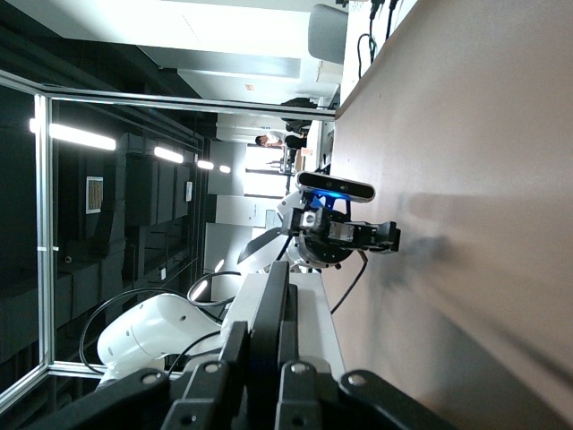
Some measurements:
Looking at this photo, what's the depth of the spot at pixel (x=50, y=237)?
149cm
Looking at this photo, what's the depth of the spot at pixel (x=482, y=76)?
32cm
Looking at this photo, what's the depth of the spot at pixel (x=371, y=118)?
78cm
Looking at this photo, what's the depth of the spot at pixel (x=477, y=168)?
32cm
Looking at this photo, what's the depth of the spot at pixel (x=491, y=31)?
31cm
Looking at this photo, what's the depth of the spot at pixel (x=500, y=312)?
27cm
